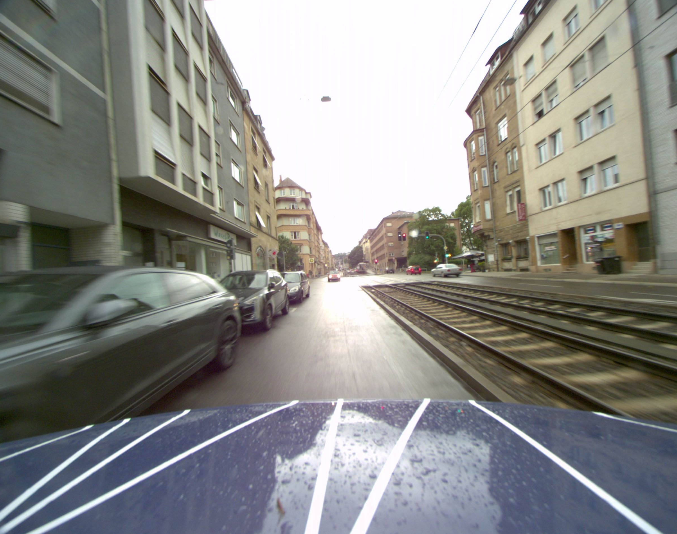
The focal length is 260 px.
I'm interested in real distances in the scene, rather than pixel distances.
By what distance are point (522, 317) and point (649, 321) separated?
2.32 metres

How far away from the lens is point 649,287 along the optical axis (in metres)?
11.0

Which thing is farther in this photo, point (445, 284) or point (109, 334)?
point (445, 284)

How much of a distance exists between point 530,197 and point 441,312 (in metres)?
18.7

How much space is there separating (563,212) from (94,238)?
25696mm

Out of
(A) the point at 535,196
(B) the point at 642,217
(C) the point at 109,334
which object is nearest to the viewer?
(C) the point at 109,334

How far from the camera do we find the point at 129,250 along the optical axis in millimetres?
9504

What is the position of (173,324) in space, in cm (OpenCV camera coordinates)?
(-195, 68, 303)

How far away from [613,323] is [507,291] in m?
5.67

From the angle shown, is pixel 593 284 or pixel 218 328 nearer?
pixel 218 328

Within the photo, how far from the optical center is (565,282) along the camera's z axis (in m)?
15.2

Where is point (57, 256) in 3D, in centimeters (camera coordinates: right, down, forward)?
(-812, -29, 749)

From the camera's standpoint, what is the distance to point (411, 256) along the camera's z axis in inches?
2341

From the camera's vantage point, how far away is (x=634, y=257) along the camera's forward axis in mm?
14139

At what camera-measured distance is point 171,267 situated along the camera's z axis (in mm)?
13715

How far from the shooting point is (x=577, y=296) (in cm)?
969

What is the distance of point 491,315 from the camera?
7.57 meters

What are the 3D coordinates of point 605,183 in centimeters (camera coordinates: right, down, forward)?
(1617, -502, 1536)

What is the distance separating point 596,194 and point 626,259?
14.4 ft

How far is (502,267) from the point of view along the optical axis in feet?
83.3

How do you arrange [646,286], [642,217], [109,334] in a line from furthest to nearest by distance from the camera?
[642,217] → [646,286] → [109,334]

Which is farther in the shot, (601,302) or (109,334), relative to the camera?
(601,302)

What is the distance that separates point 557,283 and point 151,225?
68.8 feet
